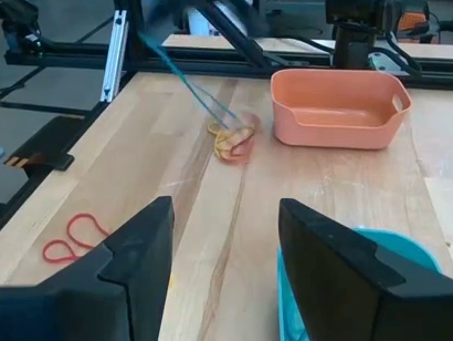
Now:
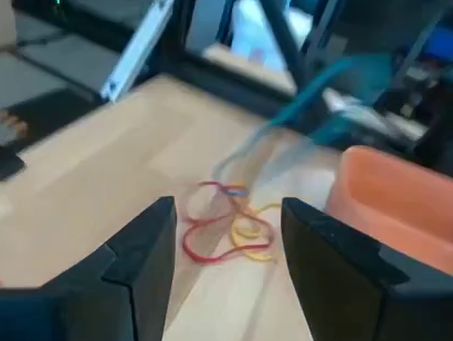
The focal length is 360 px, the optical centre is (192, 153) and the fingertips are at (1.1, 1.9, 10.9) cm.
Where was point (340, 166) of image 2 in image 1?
[272, 88]
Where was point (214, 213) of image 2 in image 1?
[202, 144]
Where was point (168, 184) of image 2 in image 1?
[169, 138]
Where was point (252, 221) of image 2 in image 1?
[228, 141]
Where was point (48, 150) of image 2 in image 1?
[82, 144]
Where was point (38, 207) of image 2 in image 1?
[93, 176]
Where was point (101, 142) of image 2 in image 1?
[115, 128]
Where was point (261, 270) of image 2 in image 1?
[237, 171]
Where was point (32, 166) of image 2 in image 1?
[77, 157]
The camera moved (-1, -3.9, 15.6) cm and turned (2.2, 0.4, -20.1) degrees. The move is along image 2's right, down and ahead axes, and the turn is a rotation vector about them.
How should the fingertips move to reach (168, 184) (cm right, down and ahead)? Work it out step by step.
In image 1: (169, 138)
Lens distortion: small
With the camera's turn undone = (169, 138) rotated by (-2.2, -0.4, 20.1) degrees = (171, 144)
Disparity in y = 144 - 184 = -40 px
Pixels from centre = 144 - 153 = -9 px
Depth = (focal length * move down - pixels from centre * move ahead) / disparity = (360 * (-3.9) - (-9) * 15.6) / (-40) = (-1404 - (-140.4)) / (-40) = -1263.6 / (-40) = 31.6 cm
Right of the camera = (x - centre x) * depth / focal length = (168 - 192) * 31.6 / 360 = -2.1 cm
Down from the camera = (y - centre y) * depth / focal length = (184 - 153) * 31.6 / 360 = 2.7 cm
From the fingertips = (right, down, depth) - fingertips = (-2.1, 2.7, 31.6) - (1.1, 1.9, 10.9) = (-3.2, 0.8, 20.7) cm
Between the fingers? no
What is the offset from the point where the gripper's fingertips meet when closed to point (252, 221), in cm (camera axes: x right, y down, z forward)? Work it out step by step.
In image 1: (228, 141)
Lens distortion: small
With the camera's turn undone = (228, 141) rotated by (-2.2, -0.4, 20.1) degrees = (225, 167)
Disparity in y = 167 - 221 = -54 px
Pixels from centre = 167 - 153 = 14 px
Depth = (focal length * move down - pixels from centre * move ahead) / disparity = (360 * (-3.9) - 14 * 15.6) / (-54) = (-1404 - 218.4) / (-54) = -1622.4 / (-54) = 30.0 cm
Right of the camera = (x - centre x) * depth / focal length = (252 - 192) * 30.0 / 360 = 5.0 cm
Down from the camera = (y - centre y) * depth / focal length = (221 - 153) * 30.0 / 360 = 5.7 cm
From the fingertips = (right, down, depth) - fingertips = (5.0, 5.7, 30.0) - (1.1, 1.9, 10.9) = (3.9, 3.8, 19.1) cm
Between the fingers? no
